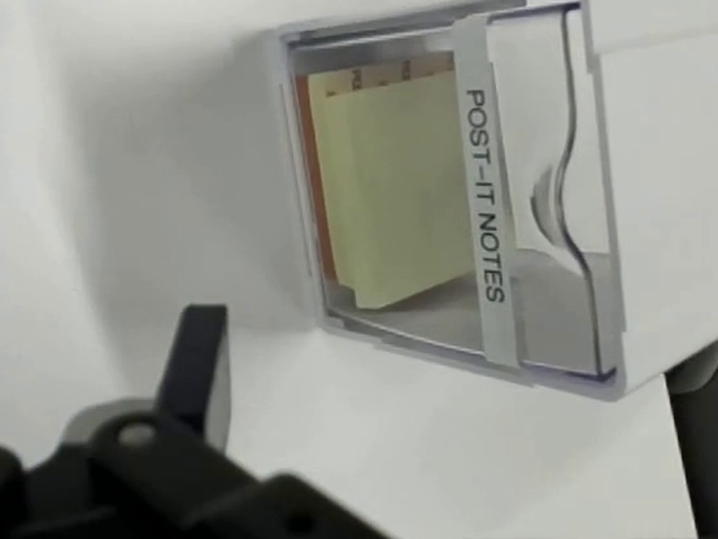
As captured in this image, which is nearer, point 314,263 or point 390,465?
point 314,263

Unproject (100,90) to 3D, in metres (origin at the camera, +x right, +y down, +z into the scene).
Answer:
(-0.082, -0.057, 0.295)

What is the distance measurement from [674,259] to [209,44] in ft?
0.541

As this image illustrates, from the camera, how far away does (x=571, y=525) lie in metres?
0.486

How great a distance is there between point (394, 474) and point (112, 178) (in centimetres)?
17.8

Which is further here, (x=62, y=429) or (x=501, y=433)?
(x=501, y=433)

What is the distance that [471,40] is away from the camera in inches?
10.29

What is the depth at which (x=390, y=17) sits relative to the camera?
29.0cm

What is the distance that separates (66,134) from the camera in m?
0.289

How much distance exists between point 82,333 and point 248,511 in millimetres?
219

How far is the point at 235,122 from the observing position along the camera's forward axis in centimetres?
33.0

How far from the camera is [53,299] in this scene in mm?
292

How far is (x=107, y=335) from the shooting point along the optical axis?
0.306 meters

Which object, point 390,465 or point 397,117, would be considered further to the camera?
point 390,465

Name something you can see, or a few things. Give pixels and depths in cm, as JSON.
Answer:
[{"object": "box", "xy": [710, 159], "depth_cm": 27.8}]

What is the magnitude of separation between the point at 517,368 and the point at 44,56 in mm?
170

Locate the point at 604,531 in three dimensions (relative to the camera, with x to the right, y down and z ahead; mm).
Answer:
(125, 134, 505)

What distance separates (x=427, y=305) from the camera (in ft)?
1.099
